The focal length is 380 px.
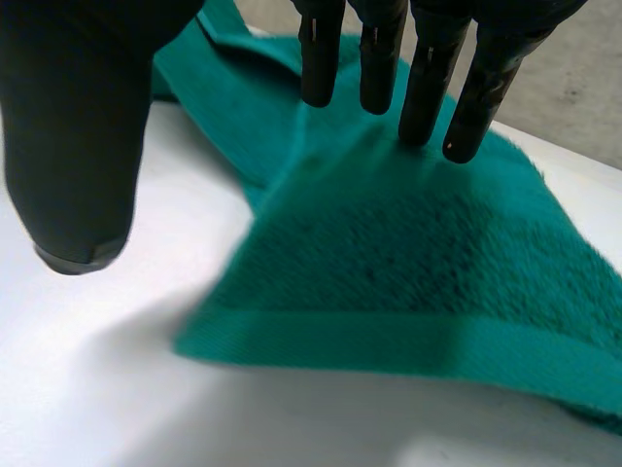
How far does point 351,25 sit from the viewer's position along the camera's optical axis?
2.418ft

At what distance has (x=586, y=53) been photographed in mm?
557

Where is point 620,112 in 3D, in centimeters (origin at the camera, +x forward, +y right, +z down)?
(55.8, 46.0, -17.3)

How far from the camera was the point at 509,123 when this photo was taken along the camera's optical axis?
2.107 feet

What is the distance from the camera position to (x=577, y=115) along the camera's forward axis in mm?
587

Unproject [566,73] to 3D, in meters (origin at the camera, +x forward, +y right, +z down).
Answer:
(0.579, 0.395, -0.239)

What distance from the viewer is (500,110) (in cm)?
64.3

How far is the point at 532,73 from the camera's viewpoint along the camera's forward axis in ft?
1.976

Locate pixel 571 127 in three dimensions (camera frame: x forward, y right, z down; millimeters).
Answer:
(596, 416, -161)

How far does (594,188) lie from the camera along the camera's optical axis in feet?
1.469

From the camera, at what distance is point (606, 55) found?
0.546 m

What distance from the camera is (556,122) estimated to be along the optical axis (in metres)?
0.605
